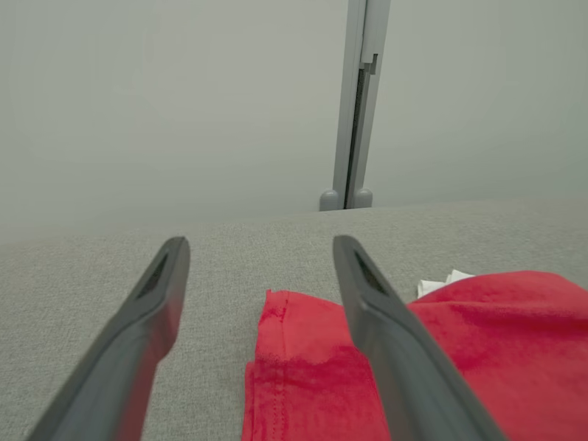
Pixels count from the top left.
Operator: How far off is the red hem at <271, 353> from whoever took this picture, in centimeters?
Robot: 19.9 cm
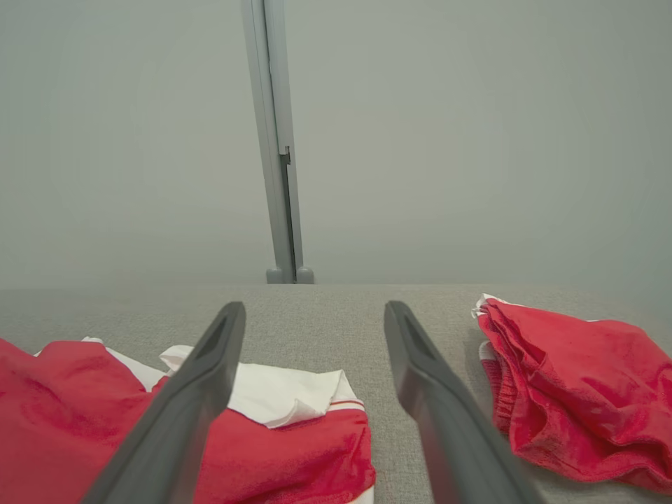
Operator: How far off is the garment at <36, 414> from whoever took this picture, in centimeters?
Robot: 20.0 cm
